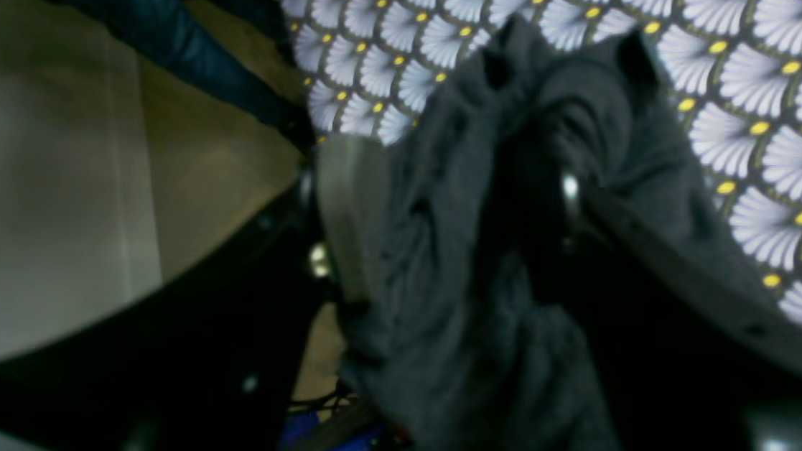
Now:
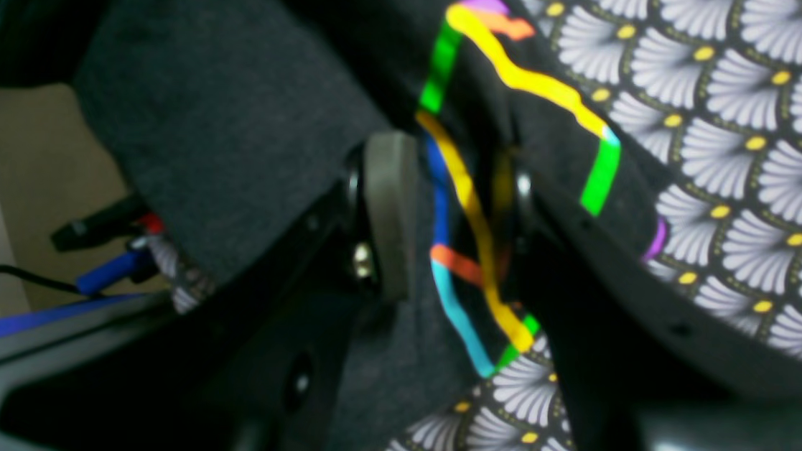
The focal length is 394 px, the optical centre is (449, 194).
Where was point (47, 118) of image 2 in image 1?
[213, 182]
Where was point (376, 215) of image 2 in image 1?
moved
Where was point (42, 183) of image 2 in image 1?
[202, 236]
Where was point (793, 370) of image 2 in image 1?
on the gripper
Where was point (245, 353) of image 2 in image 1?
on the gripper
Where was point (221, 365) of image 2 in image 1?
on the gripper
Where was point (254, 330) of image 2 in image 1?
on the gripper
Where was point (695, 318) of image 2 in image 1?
on the gripper
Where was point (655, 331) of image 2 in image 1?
on the gripper
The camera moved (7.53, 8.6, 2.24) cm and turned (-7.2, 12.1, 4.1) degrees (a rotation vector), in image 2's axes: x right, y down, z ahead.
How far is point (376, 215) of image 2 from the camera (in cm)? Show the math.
Match in image 1: it moved, so can't triangulate
Depth ~ 8.9 cm
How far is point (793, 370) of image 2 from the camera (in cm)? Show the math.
Match in image 1: it moves with the camera, so can't triangulate
Depth ~ 4.8 cm
